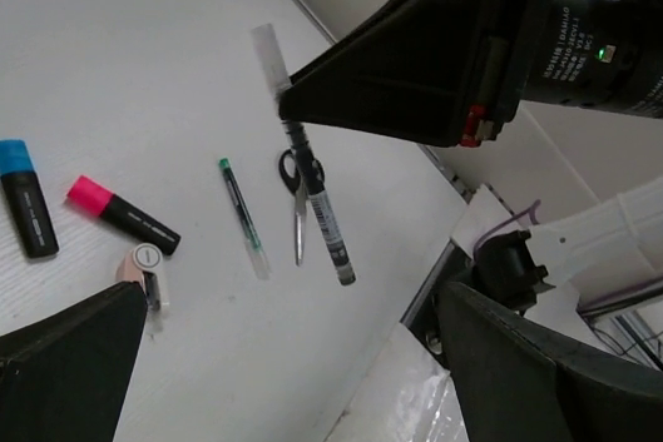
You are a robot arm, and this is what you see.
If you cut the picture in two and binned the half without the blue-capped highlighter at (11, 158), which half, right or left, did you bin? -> right
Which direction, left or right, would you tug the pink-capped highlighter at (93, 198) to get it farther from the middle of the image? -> left
